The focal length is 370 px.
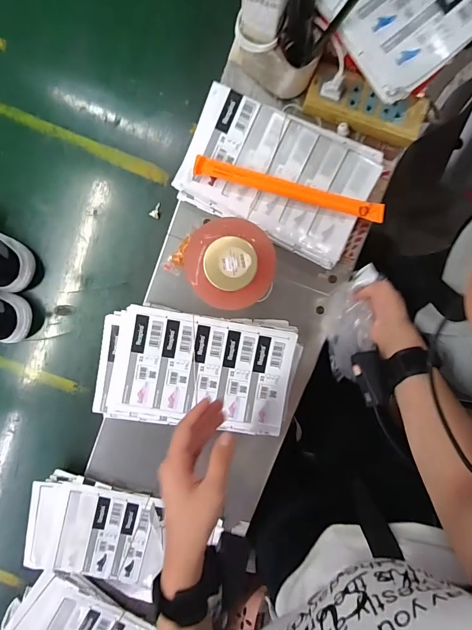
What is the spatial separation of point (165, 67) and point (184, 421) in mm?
508

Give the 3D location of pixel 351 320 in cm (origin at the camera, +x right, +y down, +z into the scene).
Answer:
(16.4, 0.8, 52.5)

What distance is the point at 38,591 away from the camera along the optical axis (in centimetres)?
56.7

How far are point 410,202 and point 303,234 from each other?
836 millimetres

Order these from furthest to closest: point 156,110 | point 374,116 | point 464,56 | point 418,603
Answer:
point 464,56 → point 156,110 → point 374,116 → point 418,603

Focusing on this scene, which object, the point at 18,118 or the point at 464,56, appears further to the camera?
the point at 464,56

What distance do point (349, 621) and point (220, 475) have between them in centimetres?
15.2

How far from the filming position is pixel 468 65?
112.5 centimetres

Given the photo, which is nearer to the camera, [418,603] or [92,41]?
[418,603]

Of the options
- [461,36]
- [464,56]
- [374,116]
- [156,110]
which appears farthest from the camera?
[464,56]

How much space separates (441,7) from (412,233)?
862 mm

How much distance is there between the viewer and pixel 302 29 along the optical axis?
413mm

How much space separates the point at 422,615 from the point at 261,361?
1.101 feet

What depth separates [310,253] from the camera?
1.674ft

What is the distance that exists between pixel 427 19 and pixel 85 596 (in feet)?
2.909

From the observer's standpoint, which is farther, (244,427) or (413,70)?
(244,427)

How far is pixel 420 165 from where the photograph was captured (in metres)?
1.150

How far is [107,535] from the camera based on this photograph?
56.3cm

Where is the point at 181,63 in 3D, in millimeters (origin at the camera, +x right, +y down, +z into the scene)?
(-81, -371, 547)

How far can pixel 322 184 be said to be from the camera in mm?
505

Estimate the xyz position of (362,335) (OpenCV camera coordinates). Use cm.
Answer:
(17.8, 2.9, 52.2)

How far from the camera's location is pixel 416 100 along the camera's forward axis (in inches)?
18.89

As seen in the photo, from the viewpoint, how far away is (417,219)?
1160mm
